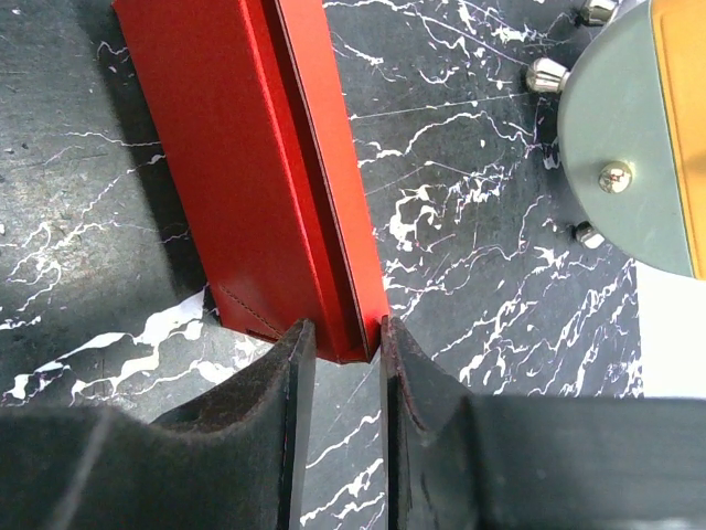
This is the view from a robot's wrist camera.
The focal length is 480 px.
nearer the camera, the spot at x=665, y=133 or the spot at x=243, y=262 = The spot at x=243, y=262.
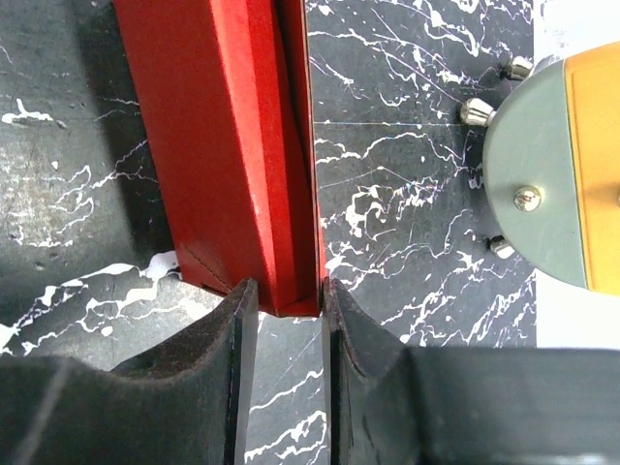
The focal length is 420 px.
nearer the camera, the spot at x=607, y=185 or the spot at x=279, y=24 = The spot at x=279, y=24.
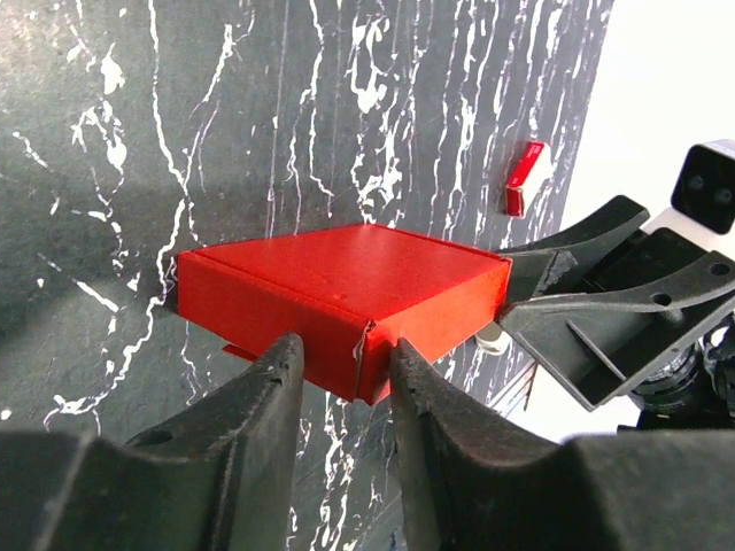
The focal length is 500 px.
nearer the camera, the spot at x=213, y=321 or the spot at x=536, y=141 = The spot at x=213, y=321.
